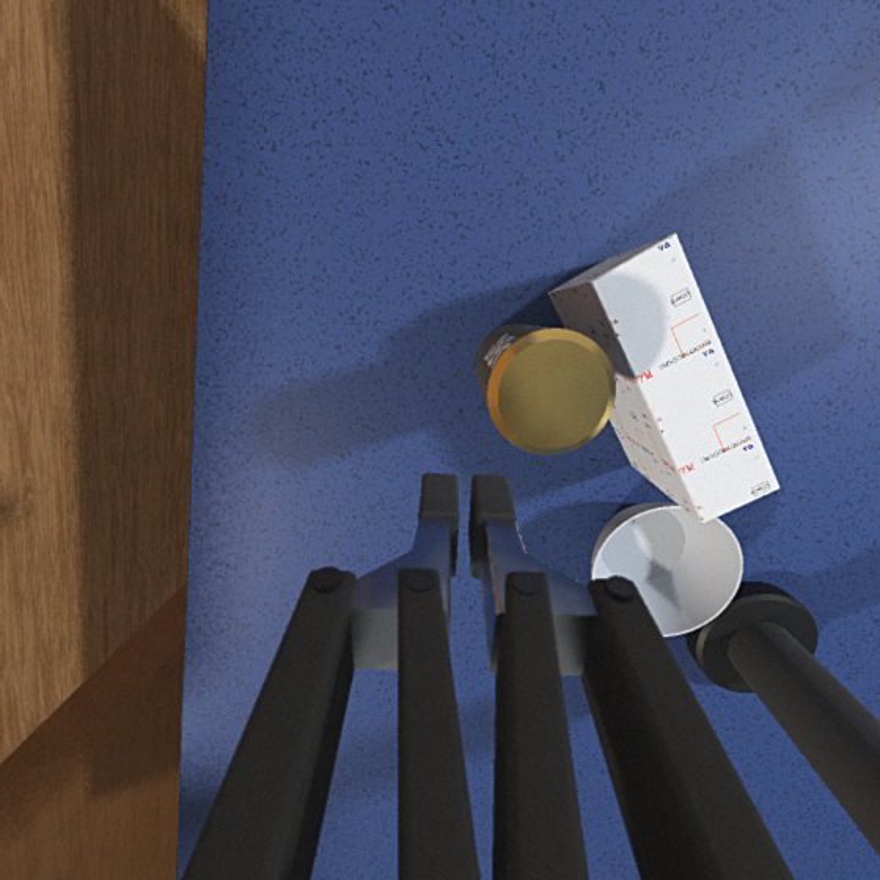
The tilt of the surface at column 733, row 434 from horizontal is 0°.
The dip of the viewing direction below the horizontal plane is 75°.
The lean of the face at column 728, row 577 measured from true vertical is 14°.
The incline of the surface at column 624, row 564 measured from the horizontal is 0°.
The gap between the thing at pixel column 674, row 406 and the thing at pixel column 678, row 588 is 1.3 cm.
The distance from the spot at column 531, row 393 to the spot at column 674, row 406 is 8.4 cm.
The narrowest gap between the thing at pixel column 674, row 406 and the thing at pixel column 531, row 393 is 1.5 cm.
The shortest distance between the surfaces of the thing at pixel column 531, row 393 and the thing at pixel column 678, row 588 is 9.2 cm.
